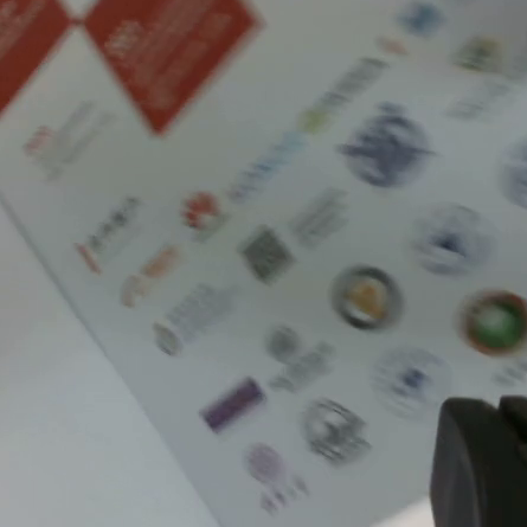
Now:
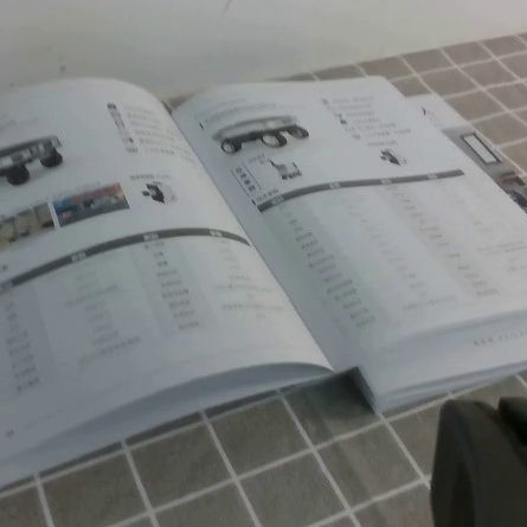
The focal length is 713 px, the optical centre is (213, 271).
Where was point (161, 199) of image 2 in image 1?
out of view
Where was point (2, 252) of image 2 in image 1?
out of view
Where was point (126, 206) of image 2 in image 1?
out of view
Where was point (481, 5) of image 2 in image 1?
out of view
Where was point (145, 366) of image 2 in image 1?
out of view
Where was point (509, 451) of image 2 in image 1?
on the gripper
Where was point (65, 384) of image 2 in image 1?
out of view
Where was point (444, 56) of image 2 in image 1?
out of view
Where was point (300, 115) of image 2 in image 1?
out of view
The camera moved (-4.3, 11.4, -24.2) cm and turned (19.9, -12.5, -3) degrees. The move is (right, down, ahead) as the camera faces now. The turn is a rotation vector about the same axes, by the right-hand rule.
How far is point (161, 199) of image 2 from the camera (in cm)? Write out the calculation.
In image 1: out of view, so can't triangulate
Depth by eye ≈ 46.7 cm
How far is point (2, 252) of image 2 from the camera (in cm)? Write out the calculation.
In image 1: out of view, so can't triangulate
Depth by eye ≈ 44.8 cm
